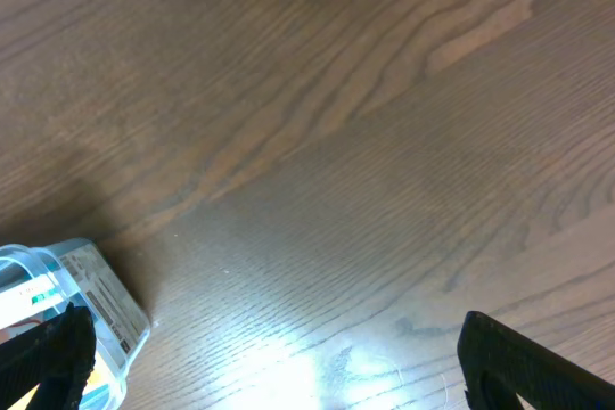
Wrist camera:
left/right distance from the fingertips to the container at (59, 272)
Tell me briefly. Answer: My estimate is 15.3 cm to the left.
In the direction the gripper is pointing, how far off is the container? Tell me briefly. Answer: Something like 14.3 cm.
